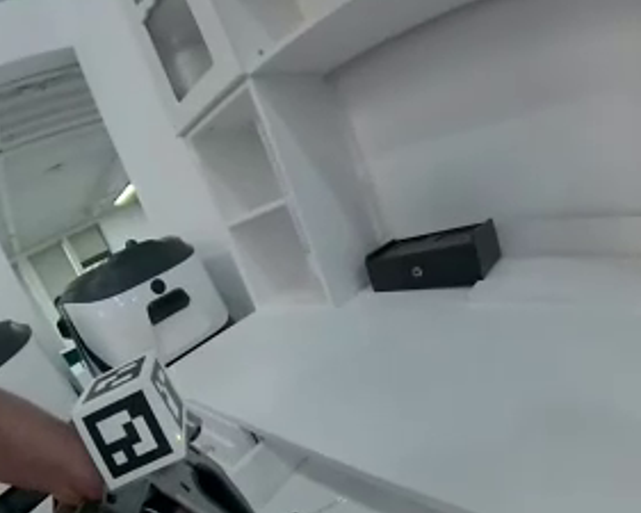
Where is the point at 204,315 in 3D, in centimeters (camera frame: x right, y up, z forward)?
(-43.4, -20.7, 123.8)

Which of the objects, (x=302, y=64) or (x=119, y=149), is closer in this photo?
(x=302, y=64)

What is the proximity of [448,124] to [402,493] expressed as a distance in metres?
0.693

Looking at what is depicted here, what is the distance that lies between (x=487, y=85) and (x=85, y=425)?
796 millimetres

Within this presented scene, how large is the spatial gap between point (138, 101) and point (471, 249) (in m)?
1.514

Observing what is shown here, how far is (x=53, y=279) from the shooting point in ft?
12.657

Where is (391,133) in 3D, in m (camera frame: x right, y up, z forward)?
(0.158, 0.280, 0.807)

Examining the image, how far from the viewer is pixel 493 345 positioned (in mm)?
428

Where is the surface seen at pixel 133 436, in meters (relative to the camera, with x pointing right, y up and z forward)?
(-0.130, -0.117, 0.193)

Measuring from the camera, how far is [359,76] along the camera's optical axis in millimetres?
809

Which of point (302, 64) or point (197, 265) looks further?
point (197, 265)

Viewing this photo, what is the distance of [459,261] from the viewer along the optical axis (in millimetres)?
636

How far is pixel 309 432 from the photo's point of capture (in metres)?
0.366

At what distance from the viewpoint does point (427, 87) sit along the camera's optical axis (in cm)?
72.1

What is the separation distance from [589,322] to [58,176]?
497.4 centimetres

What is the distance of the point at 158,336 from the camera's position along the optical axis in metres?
1.092

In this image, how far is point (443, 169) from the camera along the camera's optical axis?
75.6 centimetres

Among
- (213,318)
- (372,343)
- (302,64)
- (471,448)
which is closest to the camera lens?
(471,448)

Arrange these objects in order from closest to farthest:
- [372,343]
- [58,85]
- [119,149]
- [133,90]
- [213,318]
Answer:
[372,343], [213,318], [133,90], [119,149], [58,85]

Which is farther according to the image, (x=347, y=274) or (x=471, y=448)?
(x=347, y=274)

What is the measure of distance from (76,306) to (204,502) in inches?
44.66

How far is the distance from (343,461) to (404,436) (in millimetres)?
69

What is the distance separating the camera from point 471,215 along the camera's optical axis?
2.438 feet
